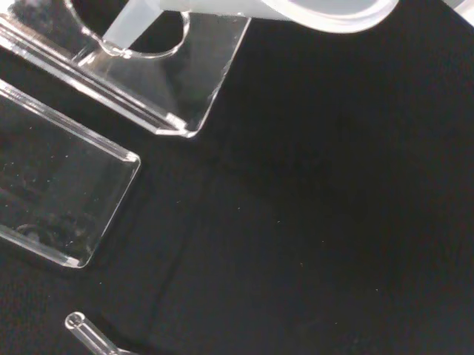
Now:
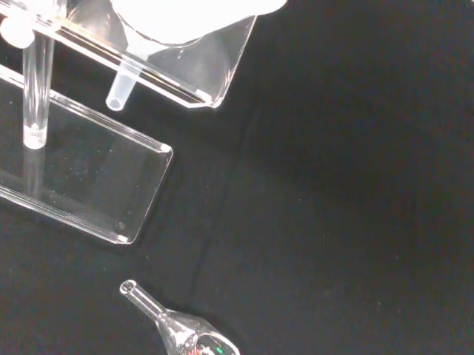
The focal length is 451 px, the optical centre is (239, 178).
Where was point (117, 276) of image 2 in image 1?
[63, 305]
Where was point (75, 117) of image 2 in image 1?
[28, 115]
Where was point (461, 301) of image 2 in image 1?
[439, 340]
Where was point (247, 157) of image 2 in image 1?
[224, 172]
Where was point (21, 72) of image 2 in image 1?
out of view
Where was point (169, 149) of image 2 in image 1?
[137, 158]
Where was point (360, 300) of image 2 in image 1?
[335, 338]
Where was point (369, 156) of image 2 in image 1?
[354, 177]
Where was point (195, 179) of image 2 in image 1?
[163, 194]
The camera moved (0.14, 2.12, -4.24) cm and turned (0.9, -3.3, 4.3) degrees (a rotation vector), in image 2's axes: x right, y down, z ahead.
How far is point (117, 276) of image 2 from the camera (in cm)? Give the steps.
Match in image 1: (63, 305)
Lens distortion: small
Without the rotation = (63, 305) rotated by (-0.9, 3.3, -4.3) degrees = (102, 322)
Disparity in y = 322 - 276 = 46 px
Pixels from centre = 322 - 178 = 144 px
Depth = (focal length × move down - pixels from centre × move ahead) / disparity = (451 × 2.12 - 144 × (-4.24)) / 46 = (956.12 - (-610.56)) / 46 = 1566.68 / 46 = 34.1 cm
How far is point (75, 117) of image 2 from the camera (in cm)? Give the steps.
Match in image 1: (28, 115)
Lens distortion: small
Without the rotation = (28, 115) rotated by (-0.9, 3.3, -4.3) degrees = (55, 138)
Disparity in y = 138 - 117 = 21 px
Pixels from centre = 138 - 178 = -40 px
Depth = (focal length × move down - pixels from centre × move ahead) / disparity = (451 × 2.12 - (-40) × (-4.24)) / 21 = (956.12 - 169.6) / 21 = 786.52 / 21 = 37.5 cm
